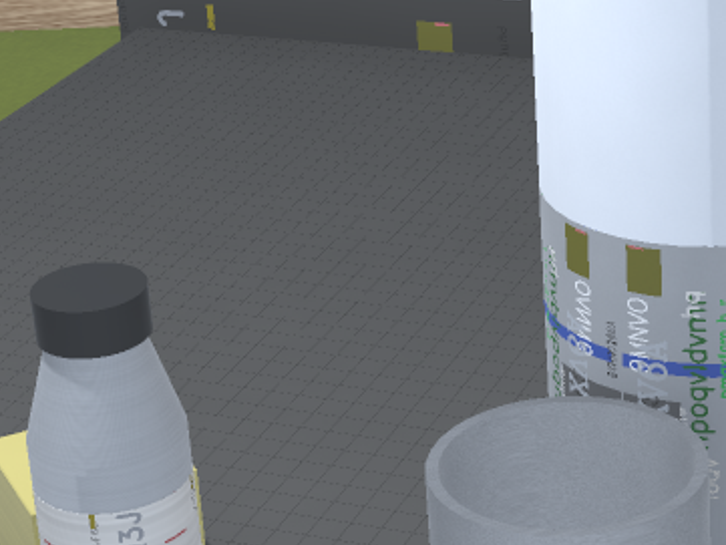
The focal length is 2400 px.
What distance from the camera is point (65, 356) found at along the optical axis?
607 millimetres

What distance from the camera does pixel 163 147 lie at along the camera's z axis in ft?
3.508

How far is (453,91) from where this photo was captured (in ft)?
3.637

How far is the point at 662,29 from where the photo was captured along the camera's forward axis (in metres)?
0.540

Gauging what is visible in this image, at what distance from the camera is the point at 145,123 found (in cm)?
109.8

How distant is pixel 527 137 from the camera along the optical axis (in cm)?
105.0

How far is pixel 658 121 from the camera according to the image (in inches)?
21.67

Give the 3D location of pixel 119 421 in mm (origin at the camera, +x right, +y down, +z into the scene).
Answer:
(-62, 38, 612)

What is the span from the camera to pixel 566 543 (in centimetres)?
52.5

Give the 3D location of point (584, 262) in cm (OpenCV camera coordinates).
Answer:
(5.4, -0.2, 58.0)

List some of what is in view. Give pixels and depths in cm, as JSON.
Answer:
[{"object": "bottle", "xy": [119, 519], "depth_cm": 61.9}]
